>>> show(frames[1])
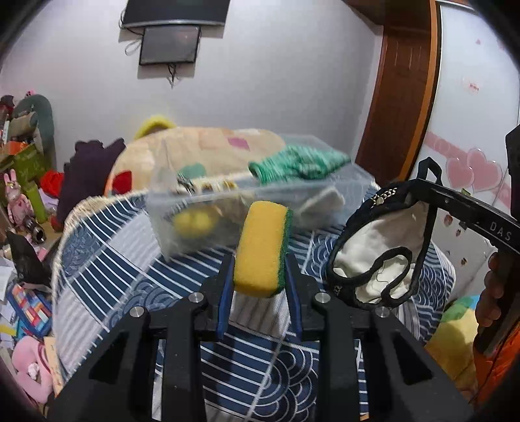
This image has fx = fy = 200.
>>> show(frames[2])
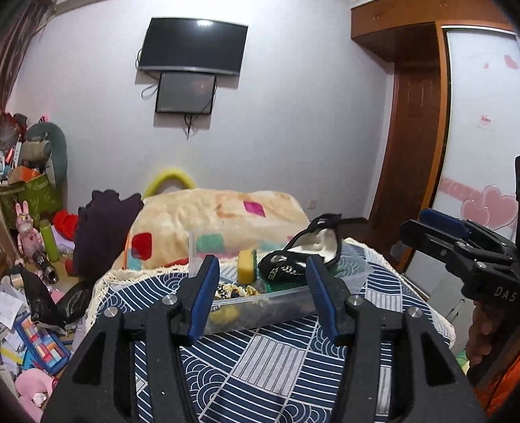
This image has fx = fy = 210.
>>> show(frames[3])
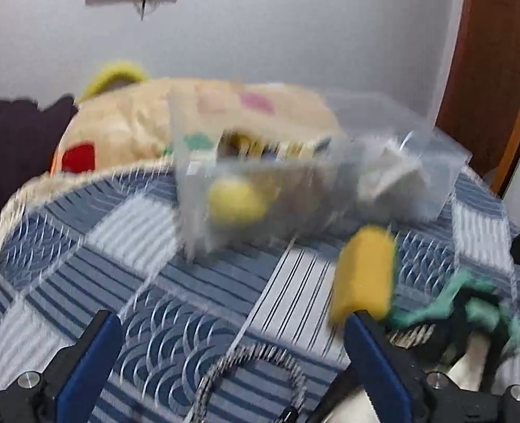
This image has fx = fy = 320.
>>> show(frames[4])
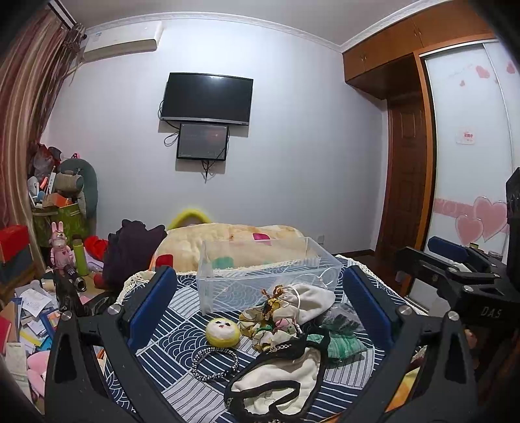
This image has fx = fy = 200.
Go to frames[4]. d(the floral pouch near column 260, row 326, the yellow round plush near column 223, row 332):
0.057 m.
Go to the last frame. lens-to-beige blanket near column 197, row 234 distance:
0.846 m.
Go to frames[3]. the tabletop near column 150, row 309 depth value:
0.190 m.
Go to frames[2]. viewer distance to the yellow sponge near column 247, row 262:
0.321 m.
